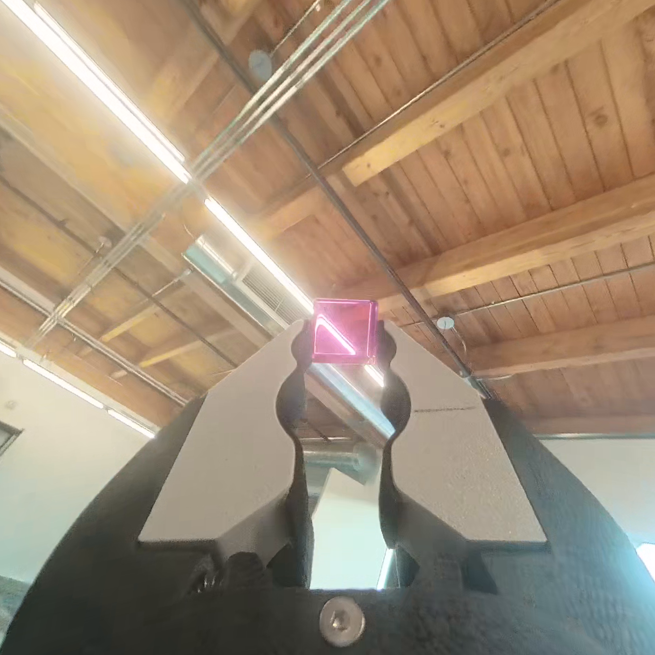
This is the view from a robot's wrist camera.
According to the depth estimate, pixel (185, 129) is 2.78 m from the camera.
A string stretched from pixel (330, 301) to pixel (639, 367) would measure 3.59 m.
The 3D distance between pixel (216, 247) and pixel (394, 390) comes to 2.61 m.
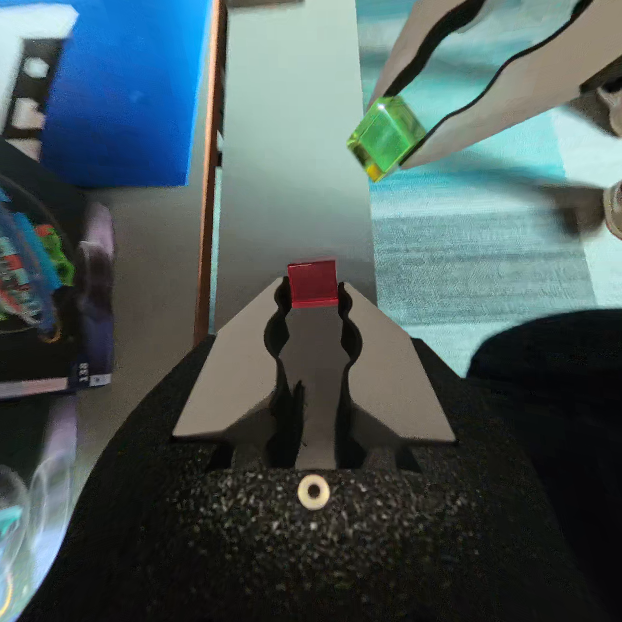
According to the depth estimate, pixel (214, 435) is 0.06 m from the camera.
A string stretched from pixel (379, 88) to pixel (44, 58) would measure 0.46 m.
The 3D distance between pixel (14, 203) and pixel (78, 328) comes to 0.10 m.
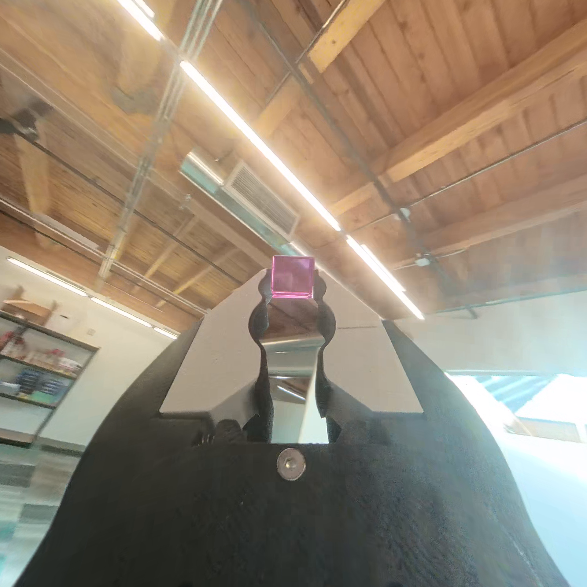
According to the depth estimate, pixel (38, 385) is 4.49 m from the camera.
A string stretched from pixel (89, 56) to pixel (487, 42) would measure 2.89 m.
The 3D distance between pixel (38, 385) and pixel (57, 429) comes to 0.99 m.
